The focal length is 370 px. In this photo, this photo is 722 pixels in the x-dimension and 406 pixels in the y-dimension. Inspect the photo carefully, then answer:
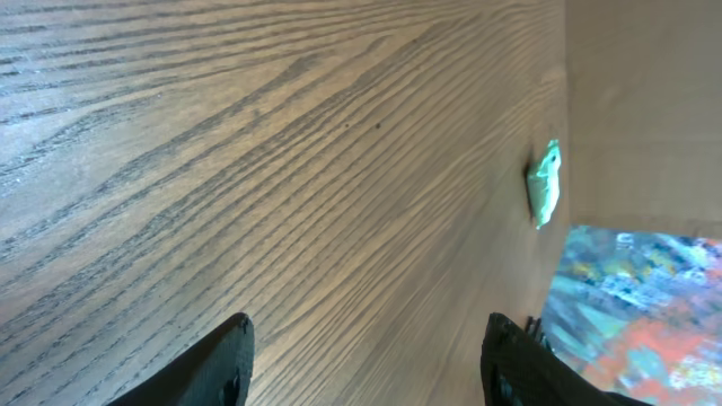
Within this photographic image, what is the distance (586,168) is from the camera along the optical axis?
2.687ft

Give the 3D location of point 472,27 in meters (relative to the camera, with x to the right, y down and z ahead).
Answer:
(0.109, -0.175, 0.362)

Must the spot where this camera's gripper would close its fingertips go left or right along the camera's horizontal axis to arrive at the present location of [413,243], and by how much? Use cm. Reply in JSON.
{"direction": "right", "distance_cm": 4.2}

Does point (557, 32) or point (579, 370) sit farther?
point (579, 370)

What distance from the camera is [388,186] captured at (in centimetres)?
26.0

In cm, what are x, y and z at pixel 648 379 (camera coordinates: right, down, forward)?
(78.3, 48.1, 99.3)

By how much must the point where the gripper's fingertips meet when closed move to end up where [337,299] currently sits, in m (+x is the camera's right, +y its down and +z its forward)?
(-0.014, 0.024, 0.127)

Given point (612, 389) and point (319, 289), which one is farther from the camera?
point (612, 389)

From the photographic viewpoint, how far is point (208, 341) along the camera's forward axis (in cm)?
7.6

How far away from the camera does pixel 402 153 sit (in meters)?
0.271

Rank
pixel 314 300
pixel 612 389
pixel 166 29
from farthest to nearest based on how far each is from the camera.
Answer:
pixel 612 389 → pixel 314 300 → pixel 166 29

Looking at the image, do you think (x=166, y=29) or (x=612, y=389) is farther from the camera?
(x=612, y=389)

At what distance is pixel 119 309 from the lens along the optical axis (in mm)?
128

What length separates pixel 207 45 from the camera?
0.148 metres

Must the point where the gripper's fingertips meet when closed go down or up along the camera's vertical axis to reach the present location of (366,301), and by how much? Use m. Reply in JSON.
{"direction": "down", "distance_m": 0.032}

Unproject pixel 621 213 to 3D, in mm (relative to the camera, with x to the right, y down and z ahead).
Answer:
(586, 22, 822)

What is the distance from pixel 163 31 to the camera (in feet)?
0.442

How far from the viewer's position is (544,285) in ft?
2.358

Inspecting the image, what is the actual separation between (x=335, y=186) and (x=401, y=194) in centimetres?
7.3

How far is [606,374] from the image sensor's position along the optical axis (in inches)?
41.59

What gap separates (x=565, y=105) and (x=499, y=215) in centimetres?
47.4

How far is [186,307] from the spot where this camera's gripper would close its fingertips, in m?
0.088

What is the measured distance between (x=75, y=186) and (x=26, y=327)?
0.044m

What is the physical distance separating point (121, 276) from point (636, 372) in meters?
1.296

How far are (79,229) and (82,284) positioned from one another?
18 millimetres

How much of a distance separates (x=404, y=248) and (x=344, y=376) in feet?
0.329

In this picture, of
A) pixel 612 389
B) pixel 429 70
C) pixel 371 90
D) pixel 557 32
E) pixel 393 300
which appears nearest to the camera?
pixel 371 90
